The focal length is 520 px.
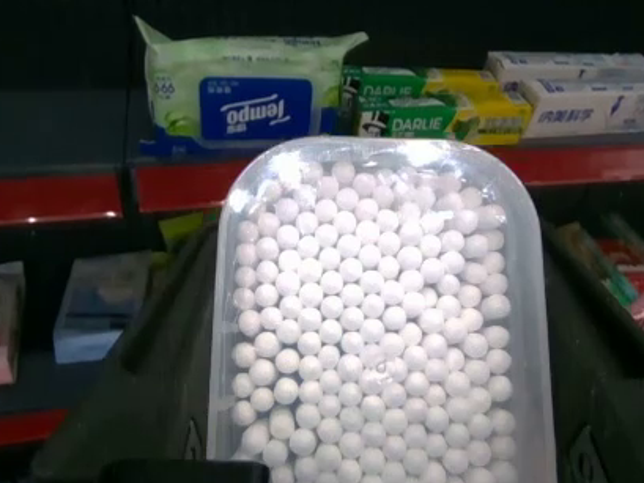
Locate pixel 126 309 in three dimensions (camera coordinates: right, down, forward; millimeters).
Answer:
(-299, 103, 790)

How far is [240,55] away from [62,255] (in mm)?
616

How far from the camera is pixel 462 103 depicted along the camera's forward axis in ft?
1.68

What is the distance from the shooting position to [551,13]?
809mm

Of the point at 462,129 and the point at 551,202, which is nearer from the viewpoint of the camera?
the point at 462,129

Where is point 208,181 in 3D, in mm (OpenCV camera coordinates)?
(-104, -54, 472)

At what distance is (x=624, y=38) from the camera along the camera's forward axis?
88.1cm

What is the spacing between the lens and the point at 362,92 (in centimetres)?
52.4

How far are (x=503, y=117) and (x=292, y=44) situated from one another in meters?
0.23

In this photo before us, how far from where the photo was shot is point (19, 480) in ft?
3.24

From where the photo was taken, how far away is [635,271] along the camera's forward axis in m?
1.01

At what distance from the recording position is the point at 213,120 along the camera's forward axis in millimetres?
442

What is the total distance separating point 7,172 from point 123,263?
434 mm

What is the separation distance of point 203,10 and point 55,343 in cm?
50.9

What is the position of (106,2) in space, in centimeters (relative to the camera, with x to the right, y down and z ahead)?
(-26.8, -29.7, 63.9)

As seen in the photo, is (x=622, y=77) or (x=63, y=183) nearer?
(x=63, y=183)

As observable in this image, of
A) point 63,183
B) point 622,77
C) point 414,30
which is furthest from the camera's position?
point 414,30

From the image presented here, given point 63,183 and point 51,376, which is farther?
point 51,376

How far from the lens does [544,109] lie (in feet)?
1.78

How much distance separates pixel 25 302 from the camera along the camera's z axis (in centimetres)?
81.8

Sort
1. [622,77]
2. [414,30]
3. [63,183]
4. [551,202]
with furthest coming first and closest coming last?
[551,202] → [414,30] → [622,77] → [63,183]

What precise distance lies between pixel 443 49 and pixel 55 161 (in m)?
0.59

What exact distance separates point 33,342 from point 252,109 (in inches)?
22.49
